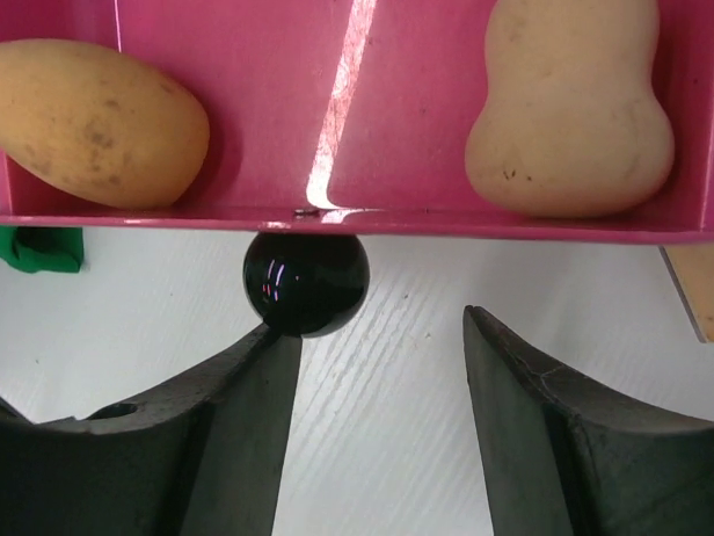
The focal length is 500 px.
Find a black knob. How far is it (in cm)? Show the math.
Pixel: (306, 269)
Edges: (244, 284), (368, 287)
Span in the image = sqrt((368 - 244)**2 + (287 - 284)**2) = 124 px
True span ~ 3.0 cm
Distance from the camera = focal length * true span / span in the image = 500 * 3.0 / 124 = 12.1 cm
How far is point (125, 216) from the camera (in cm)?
12.9
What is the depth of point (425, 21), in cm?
13.1
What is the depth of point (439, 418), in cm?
22.5
